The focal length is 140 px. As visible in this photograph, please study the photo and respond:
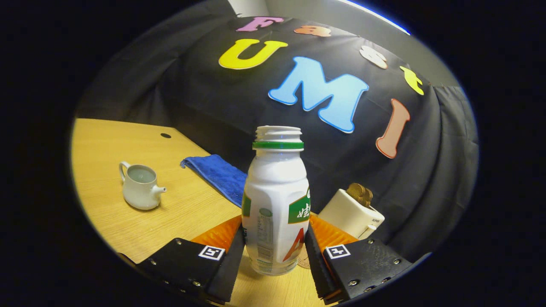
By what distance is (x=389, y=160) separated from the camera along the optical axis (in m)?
0.428

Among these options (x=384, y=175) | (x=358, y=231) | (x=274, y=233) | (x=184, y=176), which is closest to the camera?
(x=274, y=233)

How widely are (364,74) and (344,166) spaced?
1.615 ft

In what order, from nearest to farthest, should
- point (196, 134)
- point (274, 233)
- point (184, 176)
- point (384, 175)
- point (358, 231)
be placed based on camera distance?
1. point (274, 233)
2. point (358, 231)
3. point (184, 176)
4. point (384, 175)
5. point (196, 134)

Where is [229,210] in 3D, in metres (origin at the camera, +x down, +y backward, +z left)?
(0.159, -0.314, 0.115)

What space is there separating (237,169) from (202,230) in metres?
0.346

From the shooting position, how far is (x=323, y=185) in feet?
1.587

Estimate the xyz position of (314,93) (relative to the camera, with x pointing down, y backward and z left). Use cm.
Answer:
(-26.9, -44.2, -14.9)

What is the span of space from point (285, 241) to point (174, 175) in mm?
384

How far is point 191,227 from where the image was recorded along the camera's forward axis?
0.195 m

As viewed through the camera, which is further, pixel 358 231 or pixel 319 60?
pixel 319 60

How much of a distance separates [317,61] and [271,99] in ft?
0.996

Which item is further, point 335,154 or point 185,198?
point 335,154

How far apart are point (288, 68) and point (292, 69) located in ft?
0.066

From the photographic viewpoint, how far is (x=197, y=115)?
1.796 feet

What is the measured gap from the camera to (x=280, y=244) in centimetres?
8.6

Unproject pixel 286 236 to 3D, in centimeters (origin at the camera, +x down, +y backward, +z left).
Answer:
(6.9, -8.7, -1.0)

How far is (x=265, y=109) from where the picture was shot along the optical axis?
1.583 feet

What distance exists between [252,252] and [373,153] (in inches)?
21.71

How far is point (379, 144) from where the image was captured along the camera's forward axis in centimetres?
42.9

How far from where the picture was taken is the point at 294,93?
45.3cm

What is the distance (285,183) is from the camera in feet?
0.283
